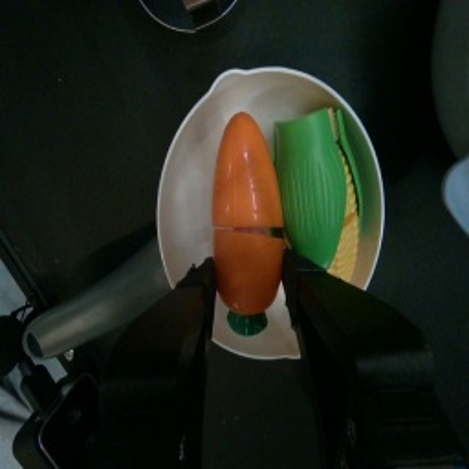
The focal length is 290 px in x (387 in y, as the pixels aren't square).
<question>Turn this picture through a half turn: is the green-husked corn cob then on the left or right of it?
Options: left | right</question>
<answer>left</answer>
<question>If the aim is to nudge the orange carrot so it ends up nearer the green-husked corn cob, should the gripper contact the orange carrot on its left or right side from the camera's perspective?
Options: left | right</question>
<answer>left</answer>
